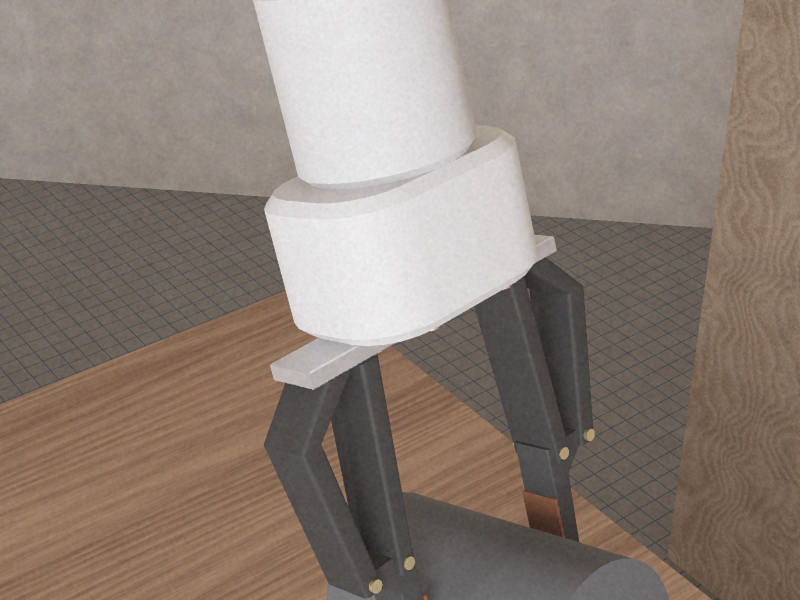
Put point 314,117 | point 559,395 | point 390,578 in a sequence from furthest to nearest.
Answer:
point 559,395 > point 390,578 > point 314,117

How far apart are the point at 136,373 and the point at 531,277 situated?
812mm

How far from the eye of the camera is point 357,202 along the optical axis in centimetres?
41.6

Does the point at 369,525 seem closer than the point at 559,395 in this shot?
Yes

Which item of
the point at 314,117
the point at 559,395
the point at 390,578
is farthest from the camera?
the point at 559,395

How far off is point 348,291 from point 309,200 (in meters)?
0.03

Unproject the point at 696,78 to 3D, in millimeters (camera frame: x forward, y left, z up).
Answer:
(2774, -585, 437)

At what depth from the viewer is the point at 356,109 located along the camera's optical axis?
41.6cm

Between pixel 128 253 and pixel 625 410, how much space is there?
3.559ft

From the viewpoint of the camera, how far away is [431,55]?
419mm

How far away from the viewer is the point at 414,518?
0.52 metres

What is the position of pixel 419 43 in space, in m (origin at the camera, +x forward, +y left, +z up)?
(0.415, -0.006, 0.076)

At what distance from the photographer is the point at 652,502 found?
2.25m

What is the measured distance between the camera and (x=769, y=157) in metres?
1.70

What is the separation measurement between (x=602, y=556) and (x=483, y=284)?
0.337 ft

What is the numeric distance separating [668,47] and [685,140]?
0.21 metres

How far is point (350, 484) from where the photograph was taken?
0.46 metres

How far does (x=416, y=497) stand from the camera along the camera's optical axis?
1.767 feet

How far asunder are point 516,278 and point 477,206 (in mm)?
32

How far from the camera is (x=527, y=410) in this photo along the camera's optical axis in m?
0.51

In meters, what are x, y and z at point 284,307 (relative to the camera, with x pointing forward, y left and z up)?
(1.338, 0.110, -0.007)

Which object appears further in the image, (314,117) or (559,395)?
(559,395)
